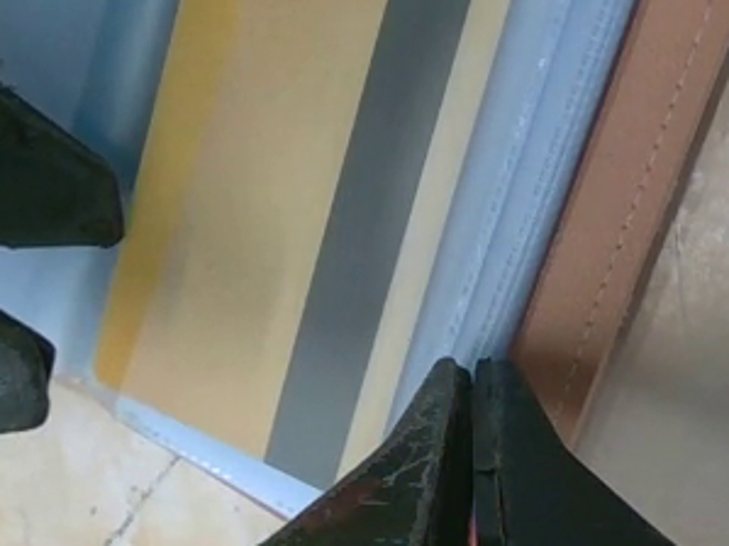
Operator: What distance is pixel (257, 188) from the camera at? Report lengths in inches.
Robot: 6.6 in
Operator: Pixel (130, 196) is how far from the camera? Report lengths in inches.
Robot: 7.1 in
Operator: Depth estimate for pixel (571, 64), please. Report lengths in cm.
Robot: 14.3 cm
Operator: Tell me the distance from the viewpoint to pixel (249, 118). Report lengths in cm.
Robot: 16.7 cm
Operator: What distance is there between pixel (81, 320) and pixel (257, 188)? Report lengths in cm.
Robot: 4.2 cm
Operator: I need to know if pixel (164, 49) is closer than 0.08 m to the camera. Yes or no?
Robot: no
